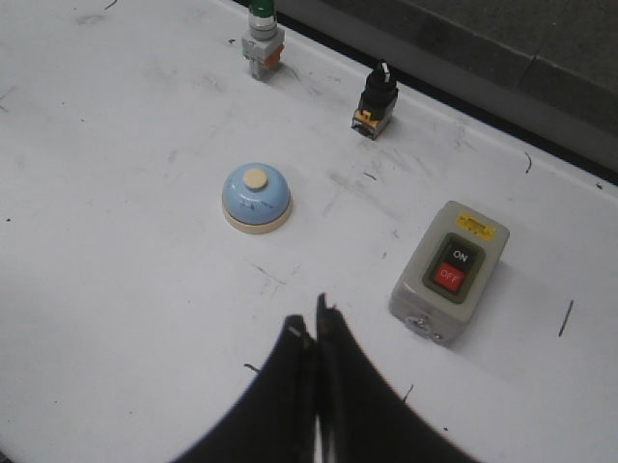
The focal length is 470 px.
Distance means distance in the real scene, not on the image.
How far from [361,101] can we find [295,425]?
0.417m

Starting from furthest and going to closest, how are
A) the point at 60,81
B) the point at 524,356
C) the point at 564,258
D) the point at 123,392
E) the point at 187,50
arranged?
1. the point at 187,50
2. the point at 60,81
3. the point at 564,258
4. the point at 524,356
5. the point at 123,392

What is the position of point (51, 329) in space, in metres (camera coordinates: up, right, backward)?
(-0.082, -0.192, -0.362)

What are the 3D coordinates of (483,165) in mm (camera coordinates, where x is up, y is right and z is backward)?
(55, 176, -475)

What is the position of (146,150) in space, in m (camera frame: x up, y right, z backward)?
(0.066, -0.153, -0.456)

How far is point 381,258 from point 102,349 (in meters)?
0.234

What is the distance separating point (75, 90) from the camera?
48.9cm

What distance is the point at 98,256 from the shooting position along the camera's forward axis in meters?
0.396

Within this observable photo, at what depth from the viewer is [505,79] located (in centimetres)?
44.7

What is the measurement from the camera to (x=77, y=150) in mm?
450

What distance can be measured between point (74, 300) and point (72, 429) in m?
0.096

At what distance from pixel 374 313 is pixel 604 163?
28.6cm

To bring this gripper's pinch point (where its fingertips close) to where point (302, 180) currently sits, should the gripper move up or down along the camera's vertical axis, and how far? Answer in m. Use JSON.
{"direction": "up", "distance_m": 0.070}

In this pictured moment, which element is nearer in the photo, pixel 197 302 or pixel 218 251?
pixel 197 302

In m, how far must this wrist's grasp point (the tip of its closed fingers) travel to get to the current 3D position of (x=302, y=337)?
0.020

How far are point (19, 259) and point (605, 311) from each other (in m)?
0.487

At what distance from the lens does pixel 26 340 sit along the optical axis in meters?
0.356

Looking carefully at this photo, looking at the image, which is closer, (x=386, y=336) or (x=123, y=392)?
(x=123, y=392)

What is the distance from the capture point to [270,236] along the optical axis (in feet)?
1.373

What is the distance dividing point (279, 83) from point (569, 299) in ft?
1.142

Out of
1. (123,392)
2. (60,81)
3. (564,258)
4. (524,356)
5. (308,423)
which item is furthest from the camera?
(60,81)

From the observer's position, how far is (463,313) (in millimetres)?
340

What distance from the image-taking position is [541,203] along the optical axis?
45.6cm

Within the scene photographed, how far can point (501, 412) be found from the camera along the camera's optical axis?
355mm

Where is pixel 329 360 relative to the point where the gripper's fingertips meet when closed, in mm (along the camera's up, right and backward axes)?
(6, 1, 28)

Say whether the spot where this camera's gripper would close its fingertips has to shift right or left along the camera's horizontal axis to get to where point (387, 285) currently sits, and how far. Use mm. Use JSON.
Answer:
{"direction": "right", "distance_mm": 66}
